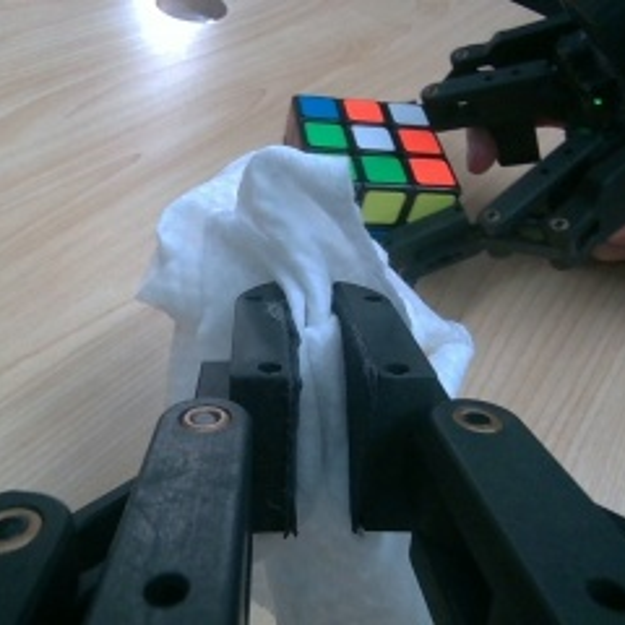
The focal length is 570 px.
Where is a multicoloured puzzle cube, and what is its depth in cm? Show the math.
Location: (371, 131)
Edges: (329, 98), (435, 213)
Span in pixels = sqrt((435 - 329)^2 + (213 - 98)^2) = 156 px
Physical span: about 6.2 cm
Distance = focal length * physical span / span in pixels = 570 * 6.2 / 156 = 22.7 cm
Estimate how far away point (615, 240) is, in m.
0.242
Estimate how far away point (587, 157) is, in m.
0.187
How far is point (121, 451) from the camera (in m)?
0.184
